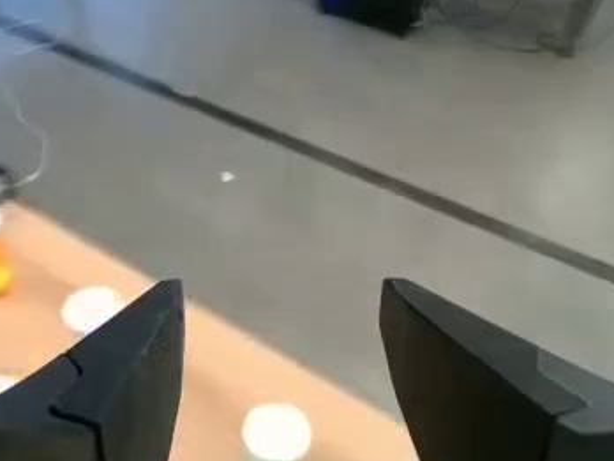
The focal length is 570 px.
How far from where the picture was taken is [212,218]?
1.736m

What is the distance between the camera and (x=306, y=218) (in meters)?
1.795

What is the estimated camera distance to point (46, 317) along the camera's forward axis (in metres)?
0.341

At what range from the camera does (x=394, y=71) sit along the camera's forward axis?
243.0 centimetres

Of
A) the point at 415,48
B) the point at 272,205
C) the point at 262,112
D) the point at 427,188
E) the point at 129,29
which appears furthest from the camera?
the point at 415,48

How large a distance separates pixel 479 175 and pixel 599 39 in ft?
4.421

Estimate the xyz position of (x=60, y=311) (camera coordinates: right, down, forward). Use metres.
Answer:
(-0.155, 0.051, 0.346)

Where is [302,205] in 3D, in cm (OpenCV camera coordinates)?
(-2.0, -8.0, 182.8)

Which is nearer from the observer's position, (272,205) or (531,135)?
(272,205)

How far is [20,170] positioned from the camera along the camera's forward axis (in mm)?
1745

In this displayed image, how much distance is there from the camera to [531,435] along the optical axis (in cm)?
6.6

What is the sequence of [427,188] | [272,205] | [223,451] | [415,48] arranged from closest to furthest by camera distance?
1. [223,451]
2. [272,205]
3. [427,188]
4. [415,48]

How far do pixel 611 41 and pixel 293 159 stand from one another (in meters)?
1.858

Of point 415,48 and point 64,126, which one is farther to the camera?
point 415,48

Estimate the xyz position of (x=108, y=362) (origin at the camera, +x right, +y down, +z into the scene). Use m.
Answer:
(-0.025, 0.016, 0.069)

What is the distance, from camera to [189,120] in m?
2.024

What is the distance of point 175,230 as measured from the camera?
5.517 ft

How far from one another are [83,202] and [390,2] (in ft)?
5.445

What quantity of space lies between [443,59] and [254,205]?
1259mm

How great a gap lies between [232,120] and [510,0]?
1734 mm

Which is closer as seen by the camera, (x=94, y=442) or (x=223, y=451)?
(x=94, y=442)

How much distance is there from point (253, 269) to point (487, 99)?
51.78 inches

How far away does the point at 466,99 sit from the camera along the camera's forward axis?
7.734ft
